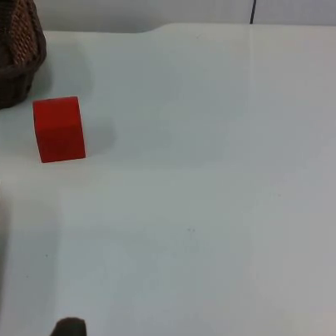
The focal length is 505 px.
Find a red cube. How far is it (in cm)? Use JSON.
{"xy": [59, 128], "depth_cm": 52.3}
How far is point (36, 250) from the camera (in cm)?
48.1
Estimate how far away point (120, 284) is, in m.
0.452
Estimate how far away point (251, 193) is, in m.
0.512
